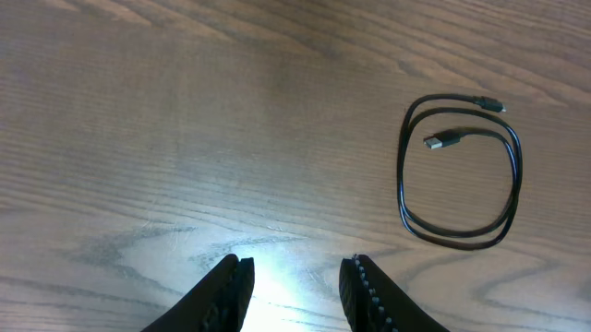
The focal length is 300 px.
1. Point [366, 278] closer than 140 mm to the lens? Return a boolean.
True
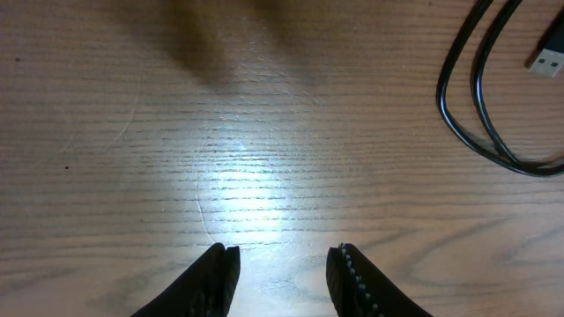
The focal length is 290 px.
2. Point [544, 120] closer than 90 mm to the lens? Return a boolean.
False
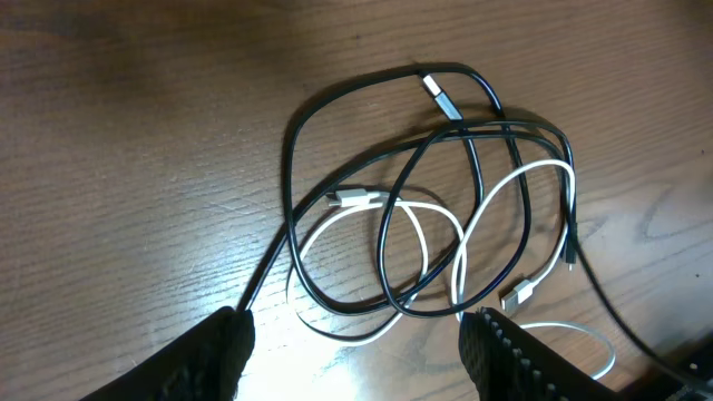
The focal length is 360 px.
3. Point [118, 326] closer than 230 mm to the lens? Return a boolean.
True
